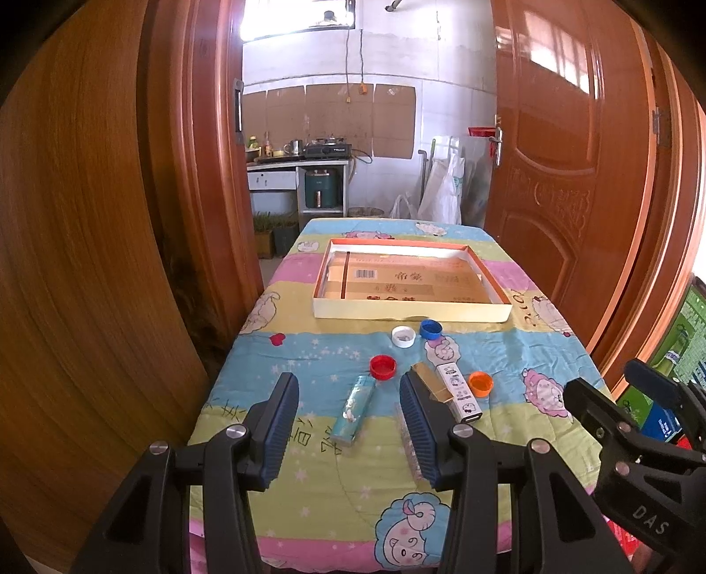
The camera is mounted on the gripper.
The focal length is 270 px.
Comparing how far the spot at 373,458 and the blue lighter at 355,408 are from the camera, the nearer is the spot at 373,458.
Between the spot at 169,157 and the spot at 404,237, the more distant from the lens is the spot at 404,237.
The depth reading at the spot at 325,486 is 19.5 centimeters.
